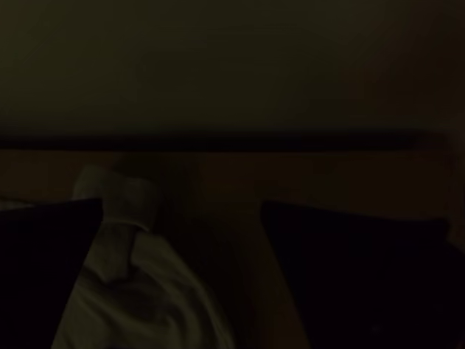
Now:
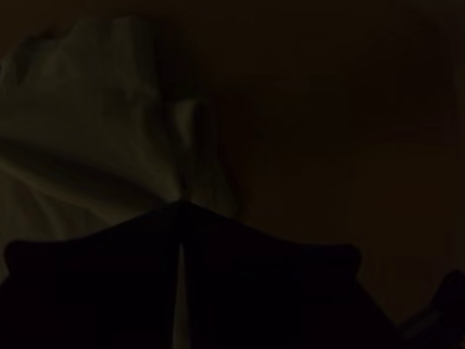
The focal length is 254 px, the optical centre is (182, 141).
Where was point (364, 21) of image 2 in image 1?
[381, 212]
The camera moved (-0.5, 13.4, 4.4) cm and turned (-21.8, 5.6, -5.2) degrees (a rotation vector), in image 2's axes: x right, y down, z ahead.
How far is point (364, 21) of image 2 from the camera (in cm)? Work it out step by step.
Same point in image 1: (381, 212)
Lens distortion: too large to triangulate
Estimated depth ≈ 19.1 cm
